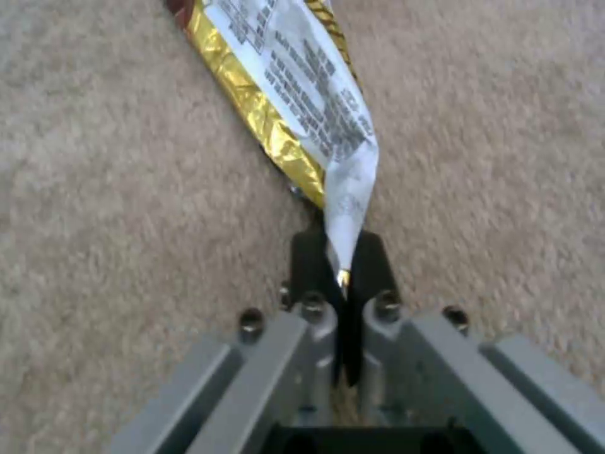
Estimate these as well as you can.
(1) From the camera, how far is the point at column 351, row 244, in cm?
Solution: 11.3 centimetres
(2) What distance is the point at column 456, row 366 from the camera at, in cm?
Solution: 6.6 centimetres
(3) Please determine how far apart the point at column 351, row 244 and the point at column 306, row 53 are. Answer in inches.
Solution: 2.7 inches
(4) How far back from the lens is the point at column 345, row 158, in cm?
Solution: 12.6 centimetres
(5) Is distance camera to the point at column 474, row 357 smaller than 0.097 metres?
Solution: yes
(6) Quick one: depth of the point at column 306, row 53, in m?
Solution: 0.136 metres
